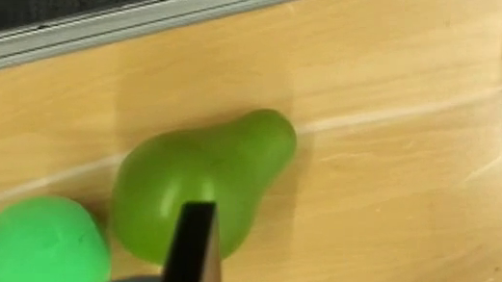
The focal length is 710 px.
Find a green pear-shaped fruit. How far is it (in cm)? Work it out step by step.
Position in the image: (216, 164)
Endpoints: (109, 217), (278, 174)
Apparent size = √((278 − 109)² + (217 − 174)²) = 174 px
Physical size ≈ 8.1 cm
Distance from the camera = focal length × physical size / apparent size = 710 × 8.1 / 174 = 33.1 cm
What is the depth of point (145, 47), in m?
0.341
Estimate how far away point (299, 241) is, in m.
0.381
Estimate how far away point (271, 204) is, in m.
0.373
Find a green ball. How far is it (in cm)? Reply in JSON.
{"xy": [39, 250], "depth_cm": 30.1}
